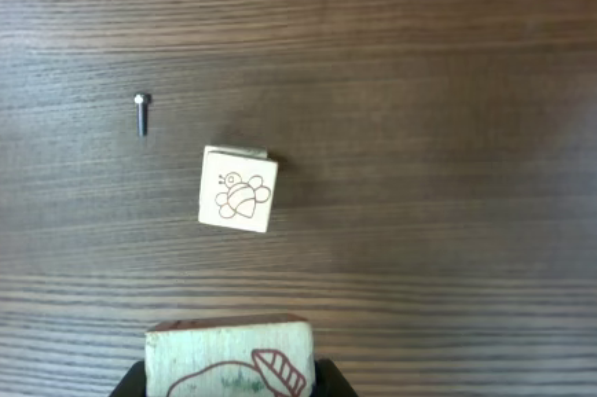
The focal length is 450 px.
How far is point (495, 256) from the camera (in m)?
0.25
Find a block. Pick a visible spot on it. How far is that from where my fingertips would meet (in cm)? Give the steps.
Where the fingertips would meet: at (239, 386), depth ≈ 9.5 cm
Block: at (230, 364), depth ≈ 8.0 cm
Forward = object depth - fingertip depth = 8.0 - 9.5 = -1.5 cm
Right of the fingertips ≈ -0.1 cm
Down from the fingertips ≈ -0.9 cm
Distance = √(forward² + right² + down²) = √((-1.5)² + (-0.1)² + (-0.9)²) = 1.8 cm
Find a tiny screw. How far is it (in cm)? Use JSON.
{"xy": [143, 96], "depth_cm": 23.4}
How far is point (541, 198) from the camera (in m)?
0.24
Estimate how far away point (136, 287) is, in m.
0.26
